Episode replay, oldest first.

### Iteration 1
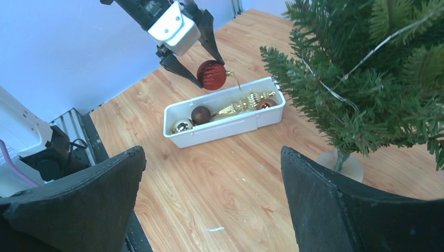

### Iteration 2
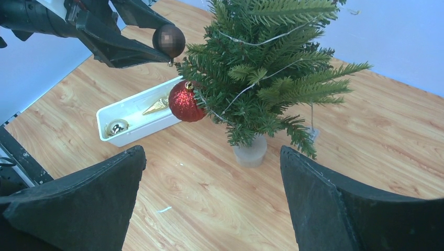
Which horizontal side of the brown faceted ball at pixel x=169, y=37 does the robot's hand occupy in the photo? Right
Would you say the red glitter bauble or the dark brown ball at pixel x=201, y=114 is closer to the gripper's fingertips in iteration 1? The red glitter bauble
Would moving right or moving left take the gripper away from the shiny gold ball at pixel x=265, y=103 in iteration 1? Left
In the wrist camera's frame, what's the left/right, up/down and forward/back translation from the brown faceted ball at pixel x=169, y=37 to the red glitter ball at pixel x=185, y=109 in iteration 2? Right 2.7 cm, down 10.2 cm, back 2.3 cm
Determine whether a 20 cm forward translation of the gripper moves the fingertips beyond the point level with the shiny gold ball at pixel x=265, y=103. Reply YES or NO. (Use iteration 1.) NO
